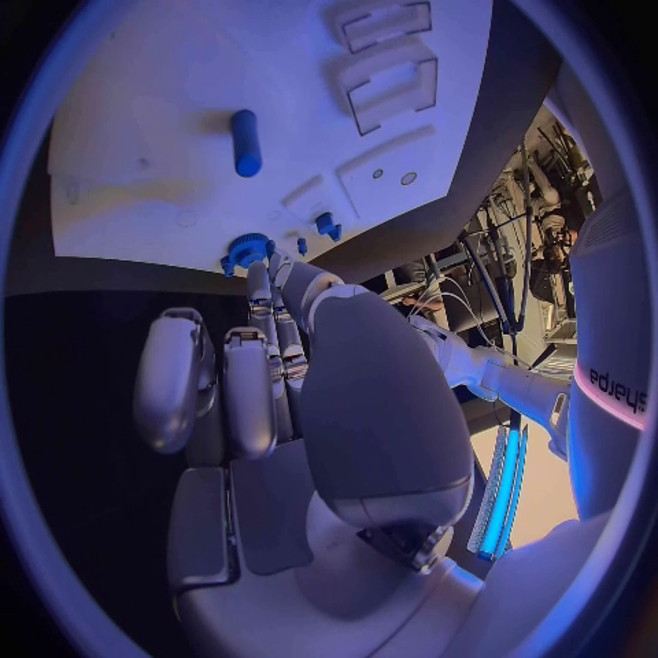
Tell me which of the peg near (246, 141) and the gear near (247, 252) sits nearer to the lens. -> The peg is nearer.
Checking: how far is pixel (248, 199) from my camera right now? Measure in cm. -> Pixel (248, 199) sits about 16.5 centimeters away.
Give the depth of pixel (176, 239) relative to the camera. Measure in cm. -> About 16.4 centimeters from the camera.
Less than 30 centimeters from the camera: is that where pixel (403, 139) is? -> yes
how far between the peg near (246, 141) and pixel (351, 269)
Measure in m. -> Around 0.467 meters.
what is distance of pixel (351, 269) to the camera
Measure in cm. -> Around 52.5 centimeters.
